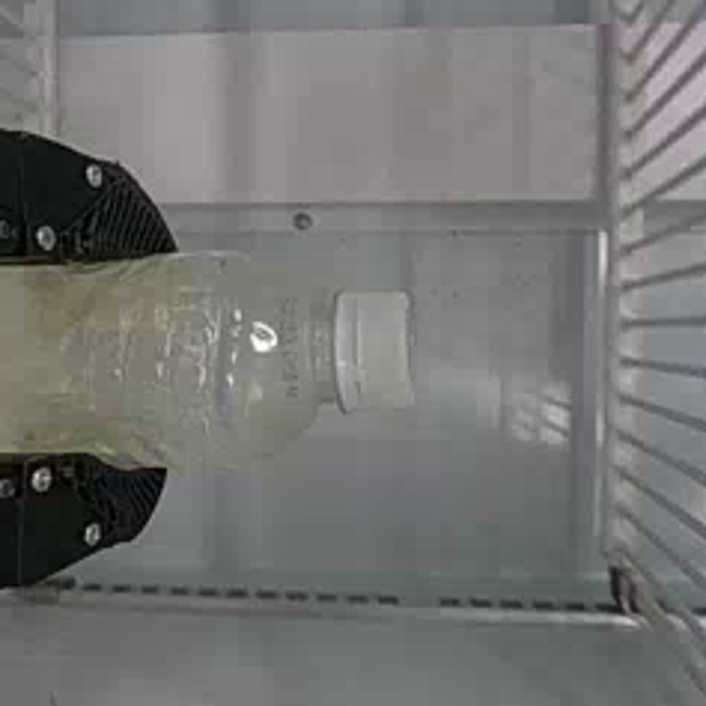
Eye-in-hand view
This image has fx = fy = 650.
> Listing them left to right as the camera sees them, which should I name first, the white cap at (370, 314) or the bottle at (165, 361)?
The bottle.
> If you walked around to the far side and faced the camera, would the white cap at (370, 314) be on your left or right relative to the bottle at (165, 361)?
Left.
